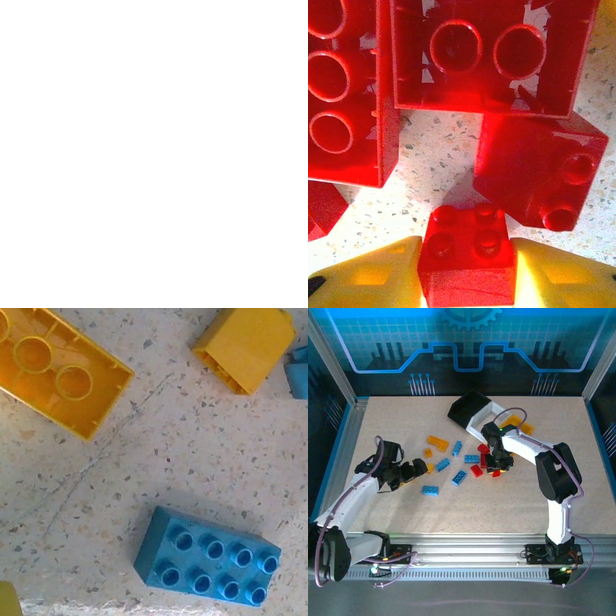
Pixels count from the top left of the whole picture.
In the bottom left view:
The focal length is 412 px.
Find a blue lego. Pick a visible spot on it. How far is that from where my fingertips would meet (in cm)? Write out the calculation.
Where the fingertips would meet: at (221, 606), depth ≈ 9.3 cm
Blue lego: at (207, 557), depth ≈ 18.6 cm
Forward = object depth - fingertip depth = 18.6 - 9.3 = 9.3 cm
Right of the fingertips ≈ -0.5 cm
Down from the fingertips ≈ 1.1 cm
Total distance = √(forward² + right² + down²) = √(9.3² + (-0.5)² + 1.1²) = 9.4 cm
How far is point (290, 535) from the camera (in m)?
0.229
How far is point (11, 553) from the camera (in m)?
0.166
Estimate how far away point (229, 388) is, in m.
0.197
